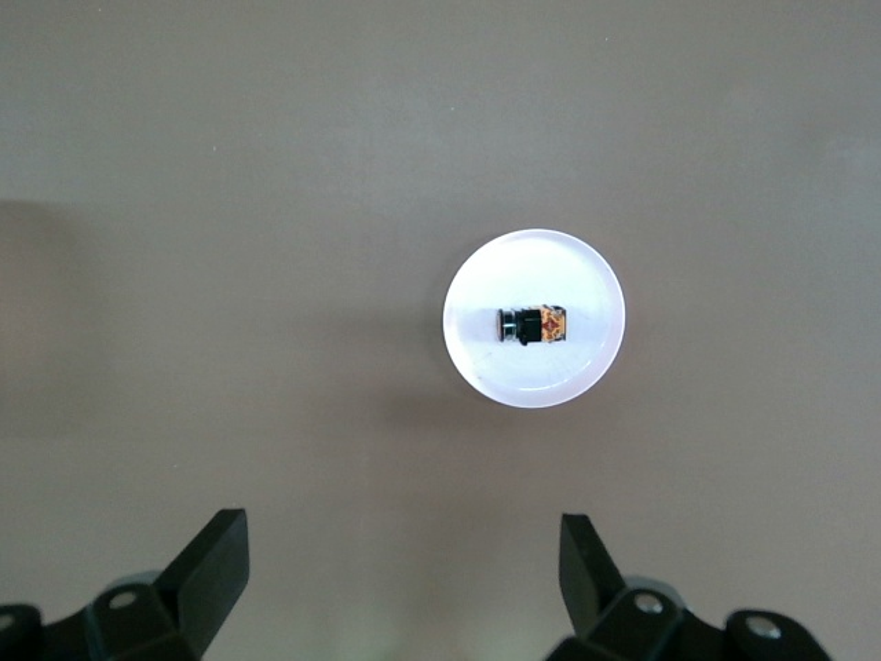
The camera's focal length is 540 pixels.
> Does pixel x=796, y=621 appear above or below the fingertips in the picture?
below
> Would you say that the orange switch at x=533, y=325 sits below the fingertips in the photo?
no
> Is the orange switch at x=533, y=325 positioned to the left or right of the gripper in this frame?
right
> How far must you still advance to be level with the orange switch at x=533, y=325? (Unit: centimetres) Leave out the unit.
37.1
